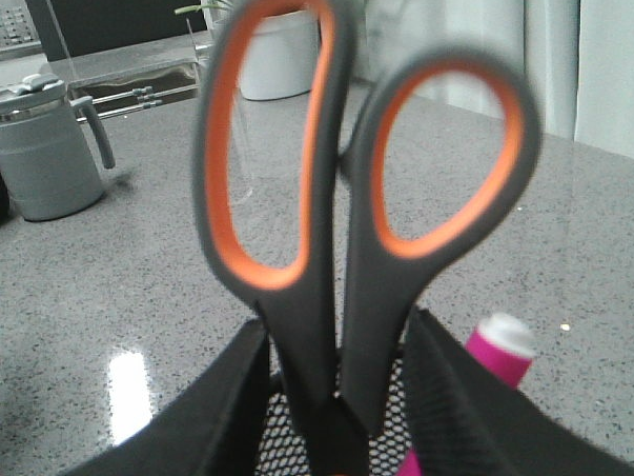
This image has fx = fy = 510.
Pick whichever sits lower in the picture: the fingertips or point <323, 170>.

the fingertips

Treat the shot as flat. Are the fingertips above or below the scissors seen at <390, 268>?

below

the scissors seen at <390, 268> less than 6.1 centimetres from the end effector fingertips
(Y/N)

Y

